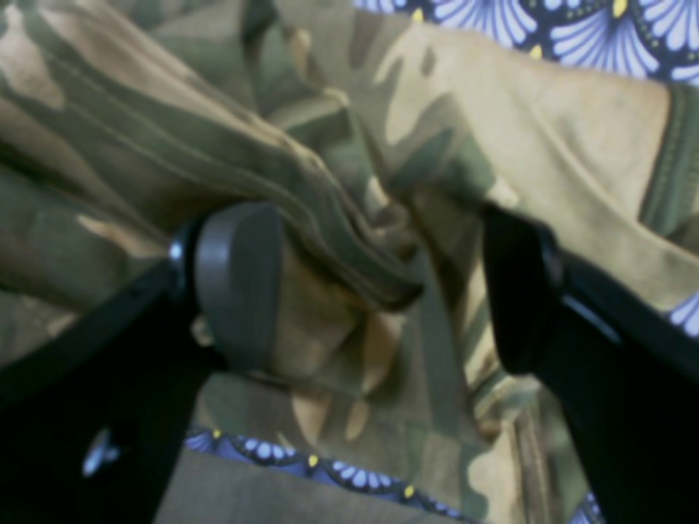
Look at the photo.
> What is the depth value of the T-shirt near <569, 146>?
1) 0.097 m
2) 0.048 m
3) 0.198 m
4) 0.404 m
1
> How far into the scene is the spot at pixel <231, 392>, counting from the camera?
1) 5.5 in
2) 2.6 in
1
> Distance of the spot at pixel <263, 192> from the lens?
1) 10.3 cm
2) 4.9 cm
1
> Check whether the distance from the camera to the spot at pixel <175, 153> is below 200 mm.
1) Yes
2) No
1
